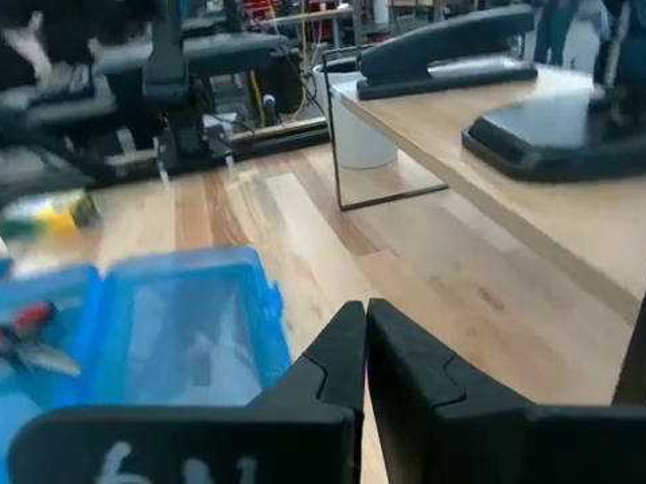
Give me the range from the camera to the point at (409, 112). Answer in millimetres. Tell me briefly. From the viewpoint of this photo, the point at (409, 112) is 327 millimetres away.
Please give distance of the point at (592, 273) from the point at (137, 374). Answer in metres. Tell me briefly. distance from the point at (592, 273) to the point at (137, 374) is roughly 0.314 metres
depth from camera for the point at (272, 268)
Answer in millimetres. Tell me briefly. Along the camera's viewing axis, the point at (272, 268) is 443 millimetres out.
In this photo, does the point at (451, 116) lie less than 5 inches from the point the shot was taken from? no
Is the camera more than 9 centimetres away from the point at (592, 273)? yes
